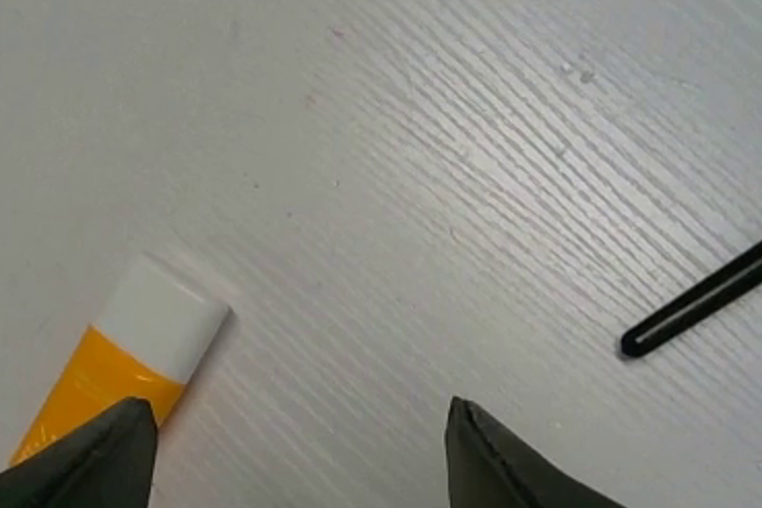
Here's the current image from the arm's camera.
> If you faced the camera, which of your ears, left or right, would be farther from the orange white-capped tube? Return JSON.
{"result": "left"}
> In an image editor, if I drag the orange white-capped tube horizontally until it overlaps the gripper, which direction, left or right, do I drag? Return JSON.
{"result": "right"}
